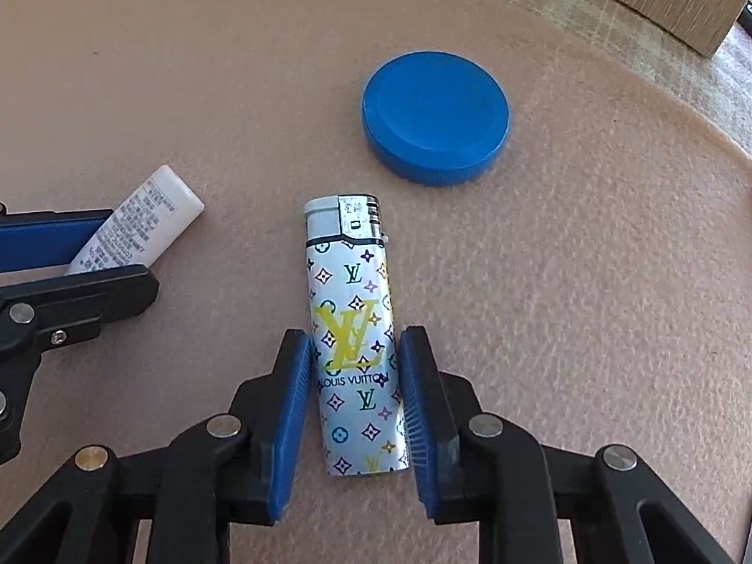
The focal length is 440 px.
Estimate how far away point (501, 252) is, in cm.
13.5
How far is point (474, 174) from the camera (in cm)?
14.1
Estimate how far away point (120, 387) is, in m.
0.125
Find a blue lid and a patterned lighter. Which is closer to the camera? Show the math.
Blue lid: at (436, 117), depth ≈ 14.0 cm
Patterned lighter: at (355, 341), depth ≈ 11.6 cm
Compare the depths: 11.6 < 14.0
Closer: patterned lighter
